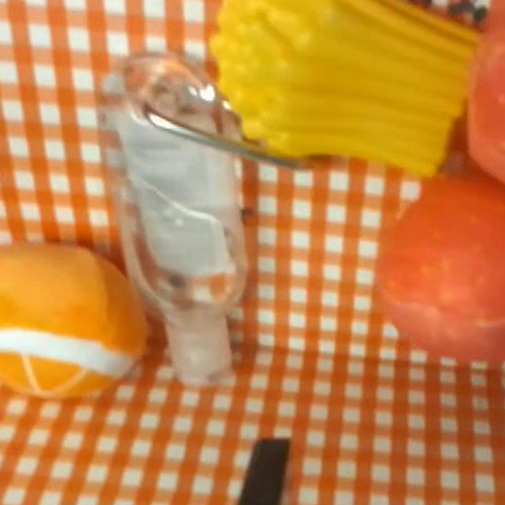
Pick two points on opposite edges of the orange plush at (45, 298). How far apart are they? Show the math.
Physical span ≈ 4.5 cm
Endpoints: (45, 244), (45, 397)
Apparent span = 397 − 244 = 153 px
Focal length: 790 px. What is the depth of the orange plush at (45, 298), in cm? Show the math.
Depth = focal length × physical span / apparent span = 790 × 4.5 / 153 = 23.2 cm
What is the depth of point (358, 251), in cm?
24.9
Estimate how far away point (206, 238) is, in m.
0.240
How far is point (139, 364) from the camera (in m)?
0.264
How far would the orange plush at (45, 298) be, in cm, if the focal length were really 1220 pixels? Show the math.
Depth = focal length × physical span / apparent span = 1220 × 4.5 / 153 = 35.9 cm
